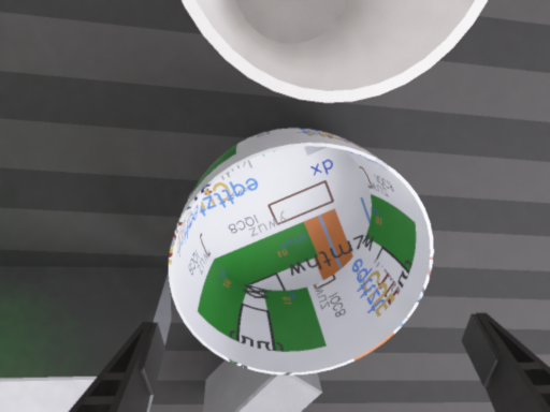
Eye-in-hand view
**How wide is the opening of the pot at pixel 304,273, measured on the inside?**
4 inches.

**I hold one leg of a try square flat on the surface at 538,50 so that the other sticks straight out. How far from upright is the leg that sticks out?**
0°.

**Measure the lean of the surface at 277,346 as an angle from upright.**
2°.

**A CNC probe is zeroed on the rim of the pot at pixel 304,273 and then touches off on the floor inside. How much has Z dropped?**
2 inches.

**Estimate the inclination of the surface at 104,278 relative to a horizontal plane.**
90°.

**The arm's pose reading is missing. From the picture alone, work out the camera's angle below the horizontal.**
67°.

